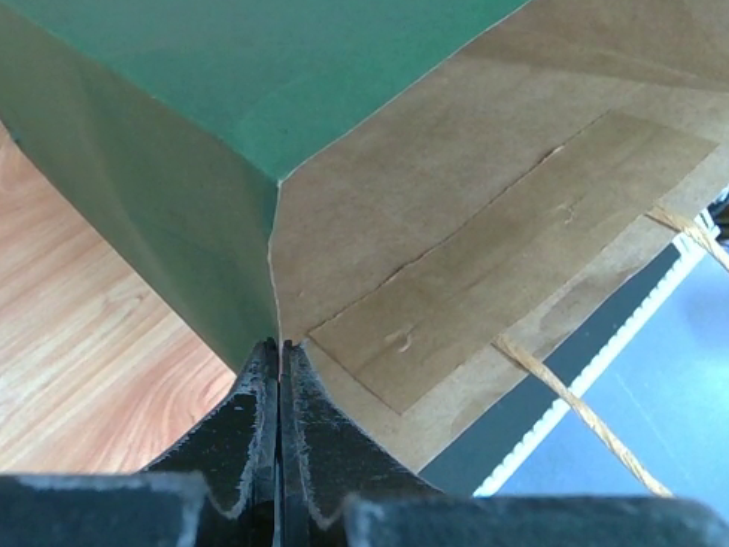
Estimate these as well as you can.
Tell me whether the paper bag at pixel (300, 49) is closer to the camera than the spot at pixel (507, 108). Yes.
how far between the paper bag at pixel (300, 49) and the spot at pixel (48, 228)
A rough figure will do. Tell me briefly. Looks like 25 cm.
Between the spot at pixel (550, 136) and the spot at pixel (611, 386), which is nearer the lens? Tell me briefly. It looks like the spot at pixel (550, 136) is nearer.
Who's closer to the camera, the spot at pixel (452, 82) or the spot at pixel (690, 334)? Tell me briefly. Pretty sure it's the spot at pixel (452, 82).
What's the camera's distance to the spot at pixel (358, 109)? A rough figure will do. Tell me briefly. The spot at pixel (358, 109) sits about 11 cm away.
